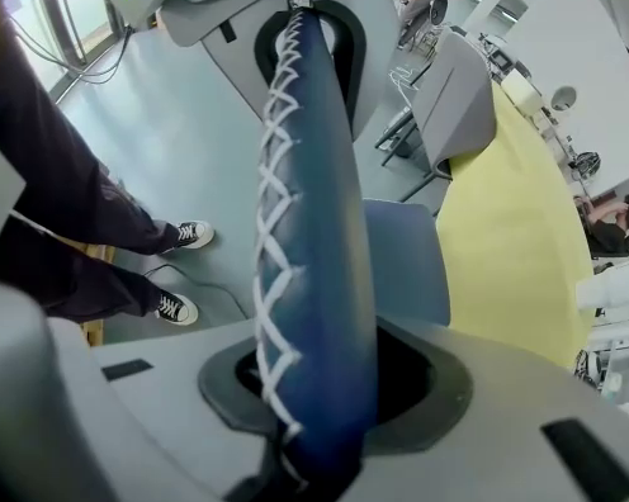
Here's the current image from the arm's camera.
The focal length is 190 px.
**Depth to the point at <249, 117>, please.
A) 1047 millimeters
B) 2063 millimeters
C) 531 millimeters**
A

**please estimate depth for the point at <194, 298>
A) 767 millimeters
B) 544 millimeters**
A

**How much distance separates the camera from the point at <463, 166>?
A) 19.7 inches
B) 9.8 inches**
A

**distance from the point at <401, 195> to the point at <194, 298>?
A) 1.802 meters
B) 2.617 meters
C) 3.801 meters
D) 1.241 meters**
D

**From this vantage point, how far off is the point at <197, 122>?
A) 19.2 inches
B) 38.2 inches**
B

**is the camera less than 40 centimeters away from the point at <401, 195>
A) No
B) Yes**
A

